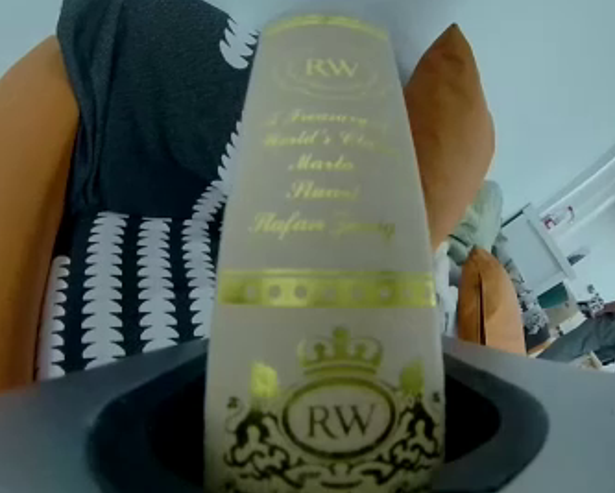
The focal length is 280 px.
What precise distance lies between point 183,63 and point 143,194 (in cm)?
19.4

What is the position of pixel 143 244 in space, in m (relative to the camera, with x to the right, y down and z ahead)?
(-0.231, 0.003, 0.367)

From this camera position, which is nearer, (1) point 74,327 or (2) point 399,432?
(2) point 399,432

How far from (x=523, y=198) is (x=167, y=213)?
5.170 feet

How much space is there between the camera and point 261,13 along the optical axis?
0.29 metres

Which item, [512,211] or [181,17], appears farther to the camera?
[512,211]

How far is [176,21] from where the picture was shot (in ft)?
0.78

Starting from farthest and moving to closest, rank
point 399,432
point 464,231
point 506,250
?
point 506,250 → point 464,231 → point 399,432

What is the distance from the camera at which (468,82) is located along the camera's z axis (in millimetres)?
318

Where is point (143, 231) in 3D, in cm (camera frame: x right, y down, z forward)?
(-24.1, -1.6, 38.0)

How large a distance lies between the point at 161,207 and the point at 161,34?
24.5 cm

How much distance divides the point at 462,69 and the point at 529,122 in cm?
61.5

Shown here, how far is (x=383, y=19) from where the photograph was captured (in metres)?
0.34

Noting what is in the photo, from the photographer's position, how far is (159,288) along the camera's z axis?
1.127 ft

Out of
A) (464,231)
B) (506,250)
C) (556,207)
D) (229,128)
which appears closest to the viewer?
(229,128)

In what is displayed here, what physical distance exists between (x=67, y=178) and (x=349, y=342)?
0.37 meters

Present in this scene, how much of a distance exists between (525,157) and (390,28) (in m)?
0.85

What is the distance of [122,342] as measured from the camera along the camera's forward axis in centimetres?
28.0

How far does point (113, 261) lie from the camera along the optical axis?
32.6 centimetres

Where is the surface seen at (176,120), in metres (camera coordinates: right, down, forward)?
(-0.168, -0.154, 0.312)

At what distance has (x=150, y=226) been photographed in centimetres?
39.3

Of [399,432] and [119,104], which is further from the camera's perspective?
[119,104]

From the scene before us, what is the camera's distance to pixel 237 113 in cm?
34.2
